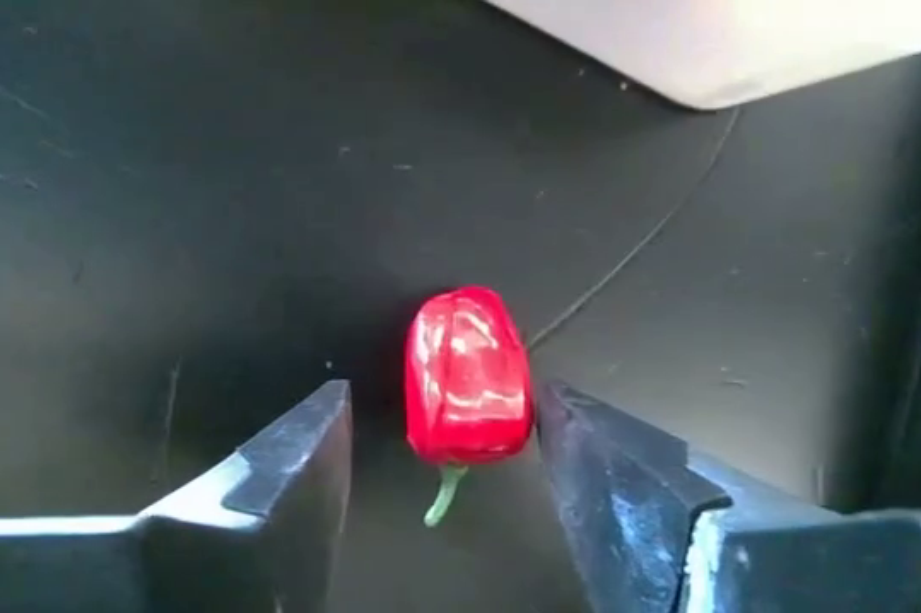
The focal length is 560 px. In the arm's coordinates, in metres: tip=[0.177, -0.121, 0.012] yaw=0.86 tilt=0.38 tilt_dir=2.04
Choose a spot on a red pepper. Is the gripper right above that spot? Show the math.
Red pepper: pixel (469, 398)
Where the gripper would land: (454, 403)
Gap right in the image ≈ 0.003 m
Gap up in the image ≈ 0.001 m
Image right, in the arm's axes = (cos(yaw), sin(yaw)) = (cos(0.86), sin(0.86)) = (0.652, 0.758)
Image up, in the arm's axes = (-sin(yaw), cos(yaw)) = (-0.758, 0.652)
Move = gap right × image right + gap up × image up = 0.003 × (0.652, 0.758) + 0.001 × (-0.758, 0.652) = (0.001, 0.003) m
New position = tip + move = (0.177, -0.121) + (0.001, 0.003) = (0.178, -0.118) m
Length of the move = √(0.001² + 0.003²) = 0.003 m
Lined up (within 0.02 m)? 0.003 < 0.02, so yes
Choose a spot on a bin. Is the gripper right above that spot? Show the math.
Bin: pixel (699, 43)
Where the gripper would land: (454, 403)
Gap right in the image ≈ 0.049 m
Gap up in the image ≈ 0.072 m
Image right, in the arm's axes = (cos(yaw), sin(yaw)) = (cos(0.86), sin(0.86)) = (0.652, 0.758)
Image up, in the arm's axes = (-sin(yaw), cos(yaw)) = (-0.758, 0.652)
Move = gap right × image right + gap up × image up = 0.049 × (0.652, 0.758) + 0.072 × (-0.758, 0.652) = (-0.023, 0.084) m
New position = tip + move = (0.177, -0.121) + (-0.023, 0.084) = (0.154, -0.037) m
Length of the move = √((-0.023)² + 0.084²) = 0.087 m
Lined up (within 0.02 m)? 0.087 ≥ 0.02, so no
